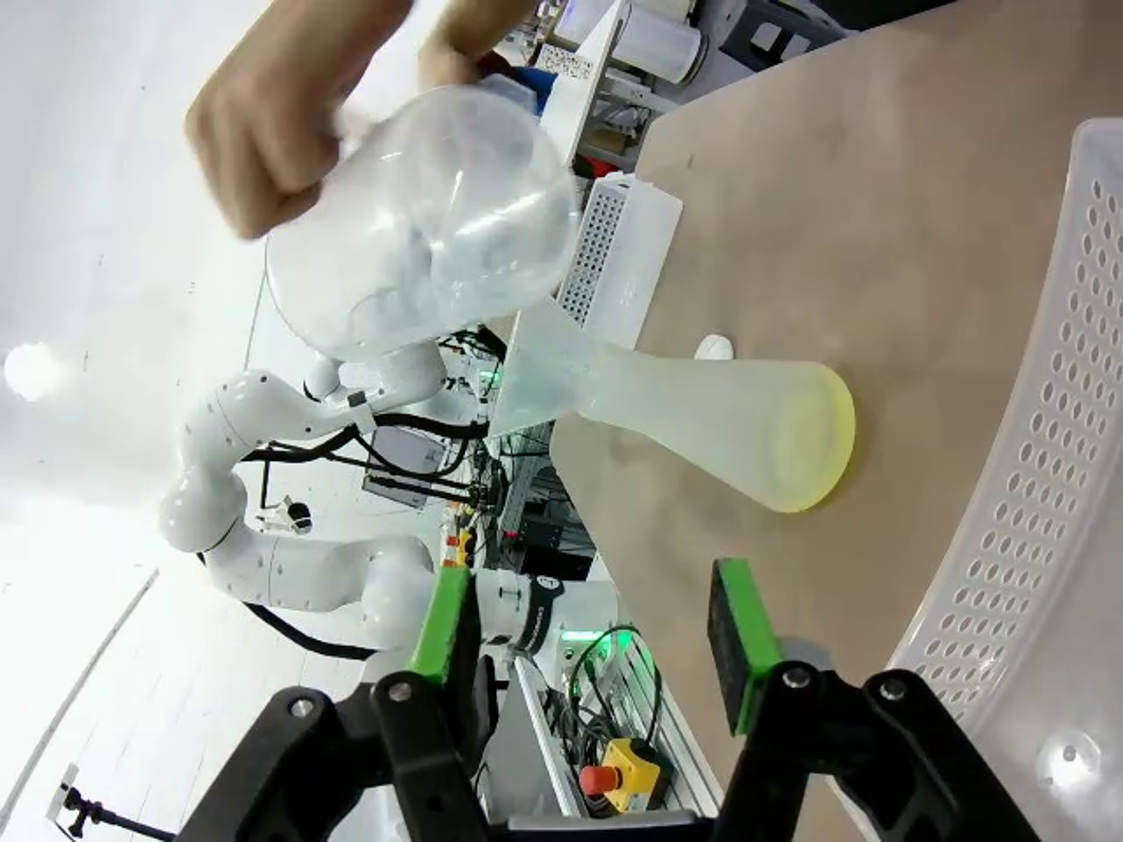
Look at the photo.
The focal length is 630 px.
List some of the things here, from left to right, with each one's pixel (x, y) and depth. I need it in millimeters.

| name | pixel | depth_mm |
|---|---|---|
| red emergency stop button | [593, 779] | 696 |
| white perforated plastic basket | [627, 228] | 738 |
| white perforated plastic basket | [1018, 630] | 220 |

